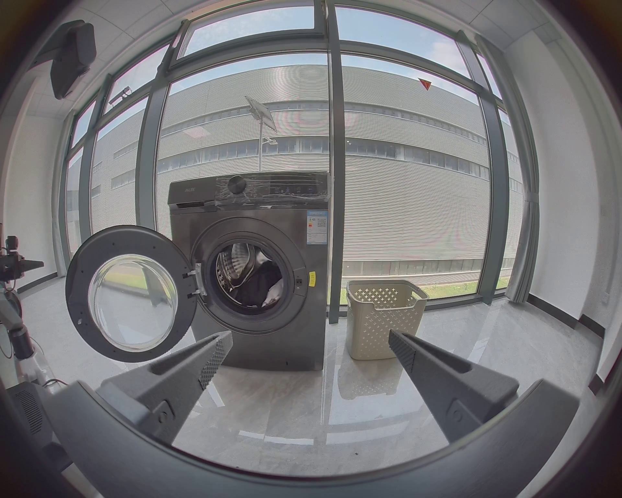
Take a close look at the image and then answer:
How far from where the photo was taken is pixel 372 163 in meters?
1.002

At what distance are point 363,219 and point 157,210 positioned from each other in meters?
1.635

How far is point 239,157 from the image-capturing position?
3.350 ft

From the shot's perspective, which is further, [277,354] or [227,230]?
[277,354]

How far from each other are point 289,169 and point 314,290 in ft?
2.656

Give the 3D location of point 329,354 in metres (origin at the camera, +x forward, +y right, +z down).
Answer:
(0.793, 0.105, 0.557)

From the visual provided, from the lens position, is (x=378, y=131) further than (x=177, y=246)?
Yes

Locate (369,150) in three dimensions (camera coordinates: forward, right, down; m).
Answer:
(0.987, 0.398, -0.647)

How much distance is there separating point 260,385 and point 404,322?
705 millimetres

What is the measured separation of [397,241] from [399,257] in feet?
0.414

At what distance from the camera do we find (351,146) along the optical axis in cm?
98.1

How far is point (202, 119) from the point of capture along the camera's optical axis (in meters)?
0.958

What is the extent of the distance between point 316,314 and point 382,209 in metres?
0.818

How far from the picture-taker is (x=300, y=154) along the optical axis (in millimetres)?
1015

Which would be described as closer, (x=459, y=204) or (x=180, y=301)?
(x=180, y=301)

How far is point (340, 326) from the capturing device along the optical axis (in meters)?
1.037

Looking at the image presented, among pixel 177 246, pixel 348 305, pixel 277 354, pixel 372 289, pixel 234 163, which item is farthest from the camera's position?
pixel 234 163

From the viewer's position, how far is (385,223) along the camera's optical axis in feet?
3.519

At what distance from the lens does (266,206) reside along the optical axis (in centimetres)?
52.1

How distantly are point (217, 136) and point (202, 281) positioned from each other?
1057 millimetres

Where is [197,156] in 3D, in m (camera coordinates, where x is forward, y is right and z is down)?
(1.017, -0.835, -0.687)

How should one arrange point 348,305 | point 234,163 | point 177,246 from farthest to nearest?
1. point 234,163
2. point 348,305
3. point 177,246

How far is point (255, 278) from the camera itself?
0.680 m
